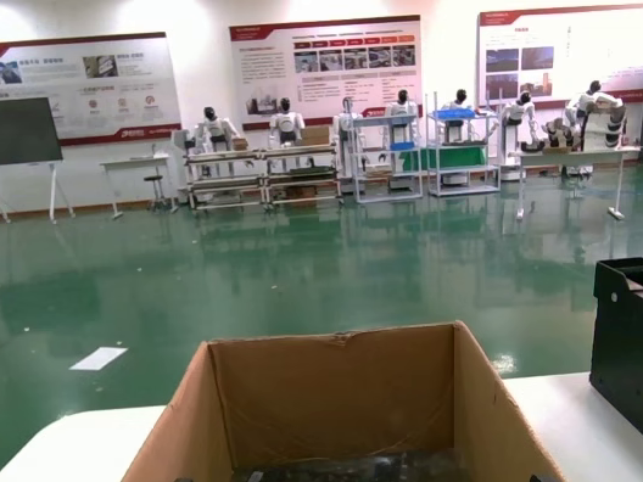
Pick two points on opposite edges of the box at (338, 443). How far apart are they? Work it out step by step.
Physical size ≈ 25.1 cm
Edge pixels: (147, 438), (543, 449)
Size in pixels = √((543 − 147)² + (449 − 438)²) = 396 px
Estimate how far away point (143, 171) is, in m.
6.711
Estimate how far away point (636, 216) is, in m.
4.701
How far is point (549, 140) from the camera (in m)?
4.504
